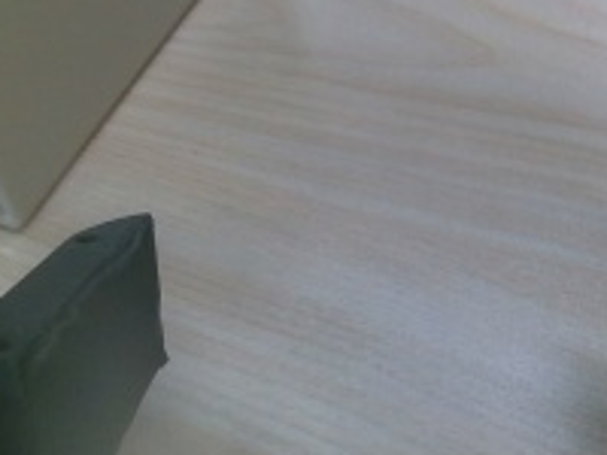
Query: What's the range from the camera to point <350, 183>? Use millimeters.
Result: About 147 millimeters
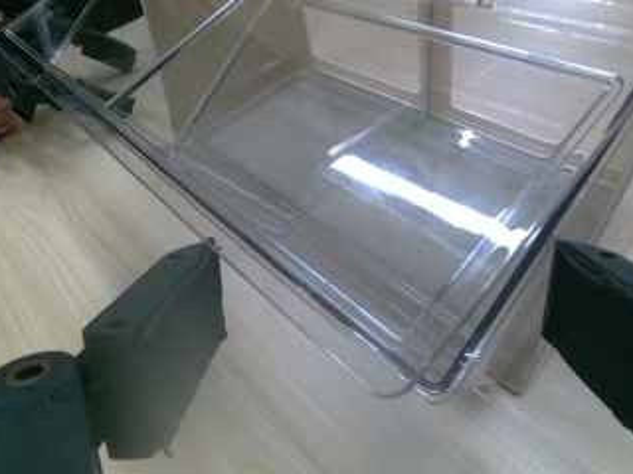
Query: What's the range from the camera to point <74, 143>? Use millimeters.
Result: About 348 millimeters
